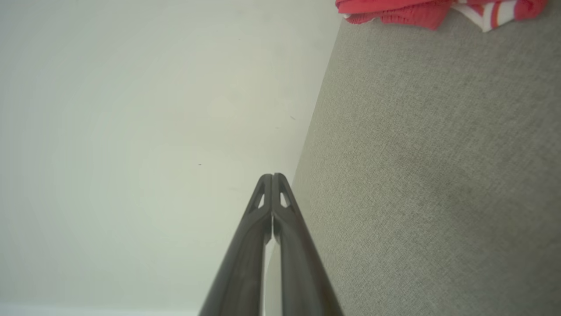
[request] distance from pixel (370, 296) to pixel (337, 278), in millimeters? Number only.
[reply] 60
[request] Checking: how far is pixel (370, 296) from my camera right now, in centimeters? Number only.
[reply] 20.2
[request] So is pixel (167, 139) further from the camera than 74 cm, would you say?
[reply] no
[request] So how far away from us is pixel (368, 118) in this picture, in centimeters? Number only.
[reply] 24.2
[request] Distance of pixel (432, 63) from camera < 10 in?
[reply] yes
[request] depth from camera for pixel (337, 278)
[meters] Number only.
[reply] 0.258
